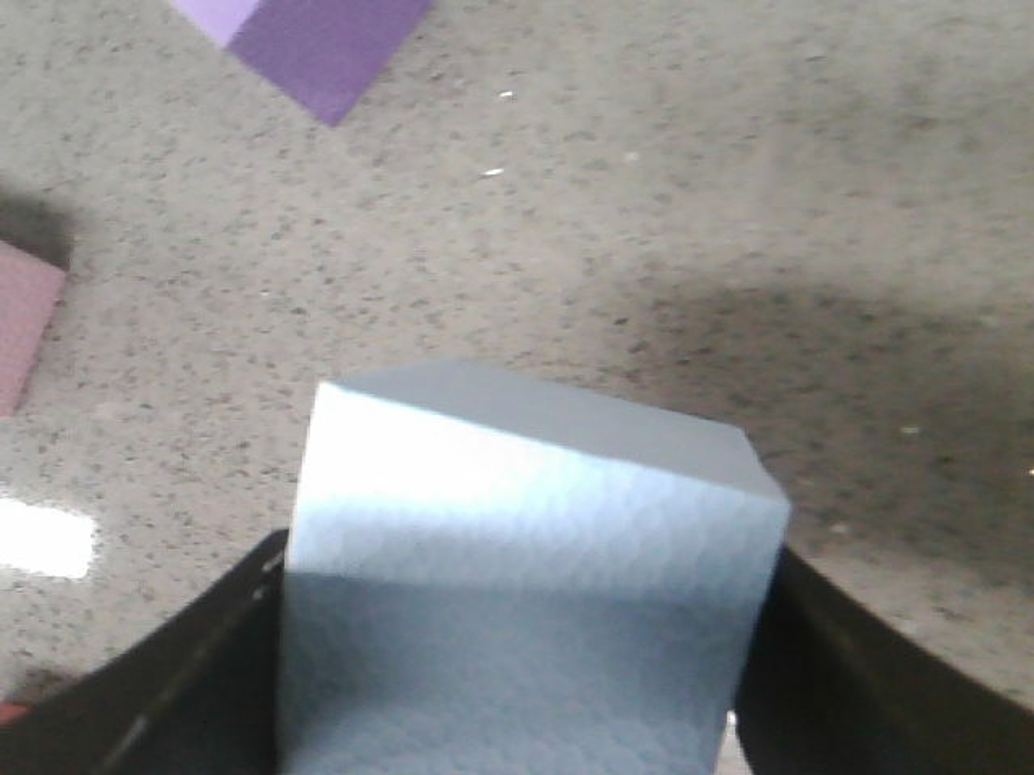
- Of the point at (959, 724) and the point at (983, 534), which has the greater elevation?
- The point at (959, 724) is higher.
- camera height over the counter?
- It's 0.242 m up.
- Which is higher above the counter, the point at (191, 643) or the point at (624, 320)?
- It's the point at (191, 643).
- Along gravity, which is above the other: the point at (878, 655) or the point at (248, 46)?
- The point at (878, 655) is higher.
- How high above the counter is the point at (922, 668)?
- Its height is 0.154 m.
